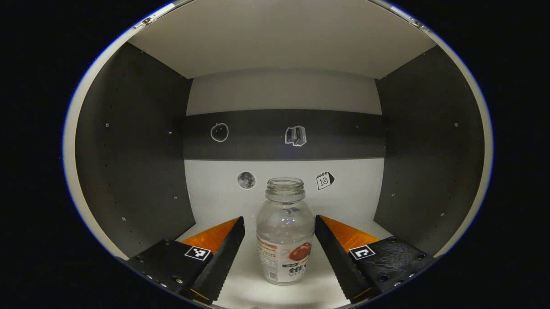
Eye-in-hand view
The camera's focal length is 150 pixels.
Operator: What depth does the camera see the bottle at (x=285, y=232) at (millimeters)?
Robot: Approximately 118 millimeters.
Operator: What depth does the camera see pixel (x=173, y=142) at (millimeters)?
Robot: Approximately 249 millimeters.
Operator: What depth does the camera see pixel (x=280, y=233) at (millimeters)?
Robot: Approximately 118 millimeters.
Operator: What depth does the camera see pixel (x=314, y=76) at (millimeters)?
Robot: Approximately 262 millimeters.
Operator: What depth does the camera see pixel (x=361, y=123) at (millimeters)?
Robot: Approximately 267 millimeters.
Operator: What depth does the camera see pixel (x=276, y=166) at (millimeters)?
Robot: Approximately 272 millimeters.
